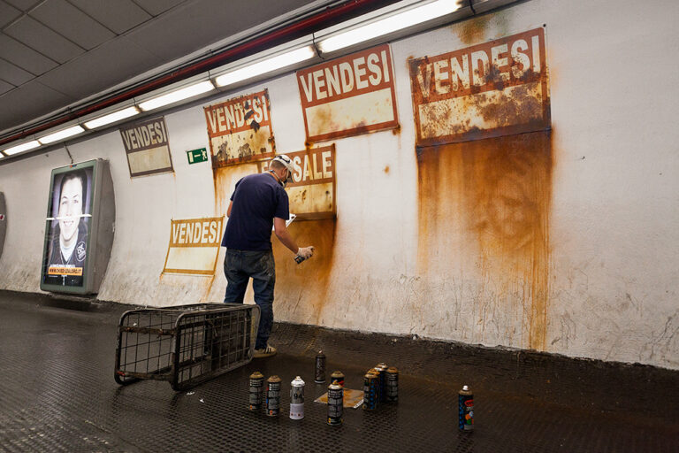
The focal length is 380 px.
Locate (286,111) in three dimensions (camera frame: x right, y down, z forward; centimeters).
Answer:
(-61, -131, 430)

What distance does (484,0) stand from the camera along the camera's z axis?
2979 millimetres

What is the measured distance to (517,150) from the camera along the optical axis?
3.01 meters

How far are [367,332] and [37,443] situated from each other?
2422 mm

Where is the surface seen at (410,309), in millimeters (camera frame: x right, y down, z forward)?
(626, 727, 3340)

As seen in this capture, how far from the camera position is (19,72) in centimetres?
515

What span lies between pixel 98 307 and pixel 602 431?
627cm

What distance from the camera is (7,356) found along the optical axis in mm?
3115

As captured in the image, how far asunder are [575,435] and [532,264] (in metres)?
1.27

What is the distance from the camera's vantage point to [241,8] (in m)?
3.80

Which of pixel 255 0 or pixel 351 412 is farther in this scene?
pixel 255 0

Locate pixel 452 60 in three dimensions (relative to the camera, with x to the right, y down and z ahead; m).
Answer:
(0.98, -1.44, 3.30)

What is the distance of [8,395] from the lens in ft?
7.38

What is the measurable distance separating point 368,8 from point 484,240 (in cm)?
219

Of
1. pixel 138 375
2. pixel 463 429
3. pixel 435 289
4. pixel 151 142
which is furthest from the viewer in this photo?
pixel 151 142

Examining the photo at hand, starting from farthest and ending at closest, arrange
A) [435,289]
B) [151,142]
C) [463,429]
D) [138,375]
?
[151,142]
[435,289]
[138,375]
[463,429]

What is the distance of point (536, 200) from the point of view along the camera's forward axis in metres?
2.91

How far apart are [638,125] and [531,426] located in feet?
6.85

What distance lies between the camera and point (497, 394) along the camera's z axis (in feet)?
8.16

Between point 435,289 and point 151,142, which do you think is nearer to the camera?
point 435,289

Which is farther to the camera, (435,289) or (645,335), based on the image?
(435,289)

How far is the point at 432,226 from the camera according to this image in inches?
132

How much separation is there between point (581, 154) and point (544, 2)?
1224mm
